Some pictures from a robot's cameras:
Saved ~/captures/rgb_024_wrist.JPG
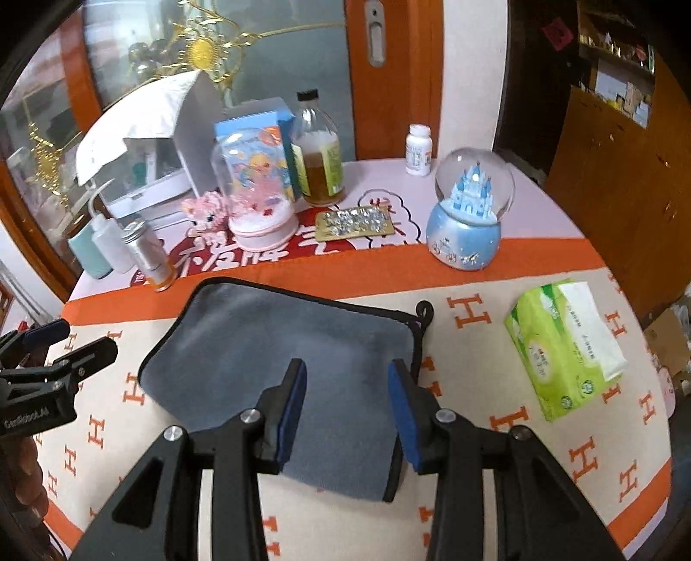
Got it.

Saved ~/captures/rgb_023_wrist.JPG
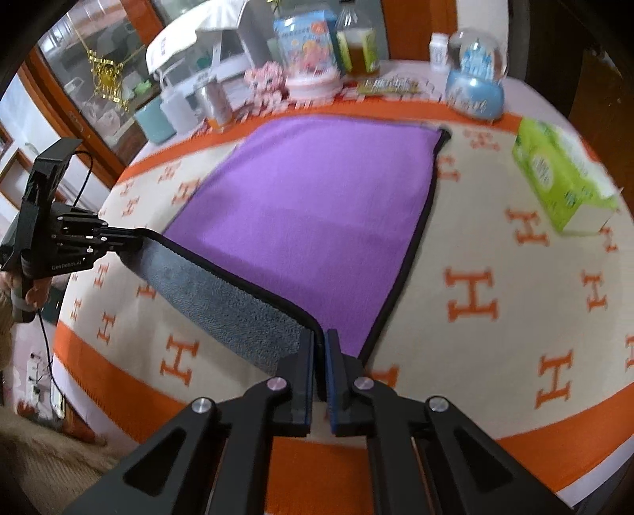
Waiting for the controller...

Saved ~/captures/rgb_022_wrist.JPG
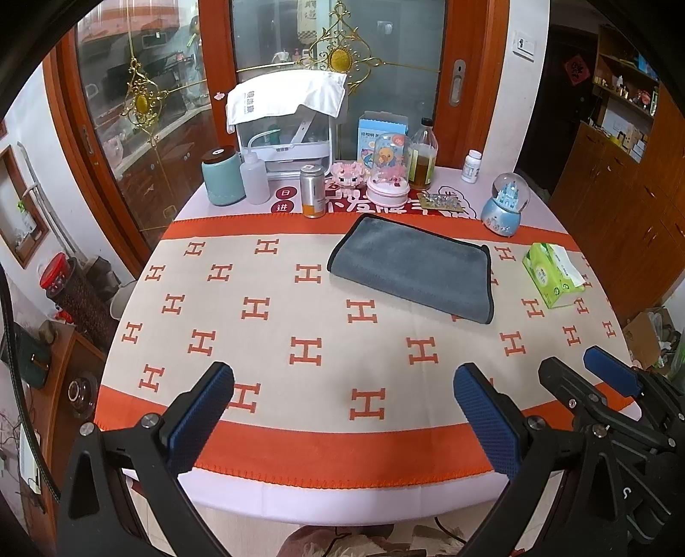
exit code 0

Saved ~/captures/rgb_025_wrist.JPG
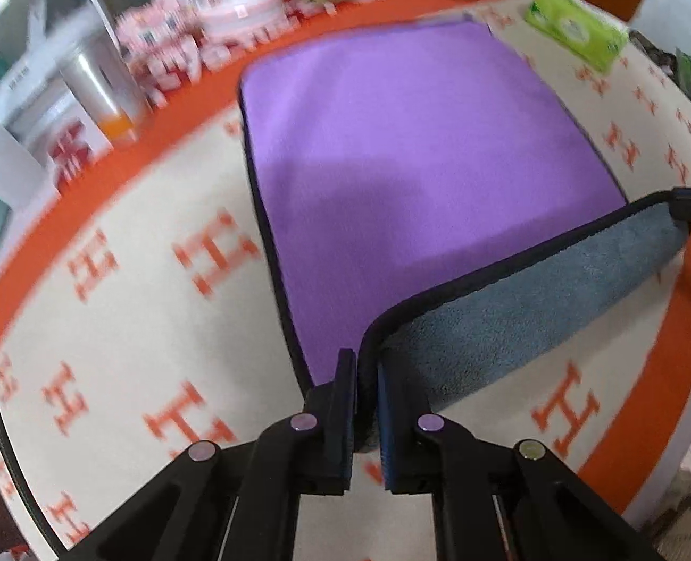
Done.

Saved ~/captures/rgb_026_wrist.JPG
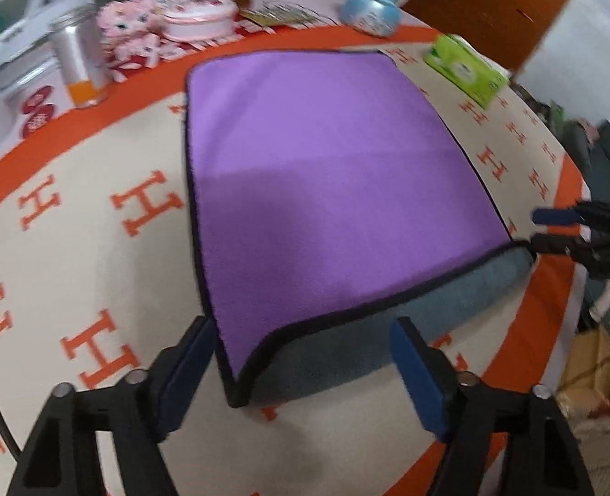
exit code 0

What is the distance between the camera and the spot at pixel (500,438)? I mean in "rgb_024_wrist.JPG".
roughly 6.6 centimeters
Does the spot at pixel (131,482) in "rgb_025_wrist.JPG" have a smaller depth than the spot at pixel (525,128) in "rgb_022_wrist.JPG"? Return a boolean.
true
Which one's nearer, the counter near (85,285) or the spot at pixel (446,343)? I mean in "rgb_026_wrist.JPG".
the counter near (85,285)
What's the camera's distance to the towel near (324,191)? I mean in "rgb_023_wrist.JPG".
roughly 24.2 centimeters
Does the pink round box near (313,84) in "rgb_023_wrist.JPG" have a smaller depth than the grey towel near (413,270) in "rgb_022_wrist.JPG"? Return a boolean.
true
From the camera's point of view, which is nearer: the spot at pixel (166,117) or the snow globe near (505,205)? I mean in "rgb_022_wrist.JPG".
the snow globe near (505,205)
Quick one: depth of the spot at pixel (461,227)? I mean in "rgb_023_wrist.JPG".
roughly 19.5 centimeters
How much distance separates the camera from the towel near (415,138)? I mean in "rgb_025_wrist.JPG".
roughly 21.5 centimeters
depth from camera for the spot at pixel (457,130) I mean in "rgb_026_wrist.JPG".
roughly 30.7 centimeters
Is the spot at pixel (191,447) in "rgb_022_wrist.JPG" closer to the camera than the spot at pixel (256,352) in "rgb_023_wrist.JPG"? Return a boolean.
true
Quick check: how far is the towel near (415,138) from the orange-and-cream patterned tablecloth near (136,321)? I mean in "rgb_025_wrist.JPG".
roughly 23.0 centimeters
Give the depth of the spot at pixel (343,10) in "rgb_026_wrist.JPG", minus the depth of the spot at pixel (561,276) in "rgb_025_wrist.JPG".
23.6 centimeters
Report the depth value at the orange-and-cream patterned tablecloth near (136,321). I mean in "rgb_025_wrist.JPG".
roughly 18.8 centimeters
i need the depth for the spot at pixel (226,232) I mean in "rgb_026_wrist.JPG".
roughly 18.3 centimeters
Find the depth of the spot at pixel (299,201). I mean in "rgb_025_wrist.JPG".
roughly 20.1 centimeters
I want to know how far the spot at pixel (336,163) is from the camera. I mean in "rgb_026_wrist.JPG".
roughly 22.7 centimeters
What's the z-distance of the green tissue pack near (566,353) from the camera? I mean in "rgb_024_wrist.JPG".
roughly 18.1 centimeters
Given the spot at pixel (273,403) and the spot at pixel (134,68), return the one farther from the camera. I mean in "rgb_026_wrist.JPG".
the spot at pixel (134,68)
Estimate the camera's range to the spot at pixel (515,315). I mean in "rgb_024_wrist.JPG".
roughly 24.8 centimeters
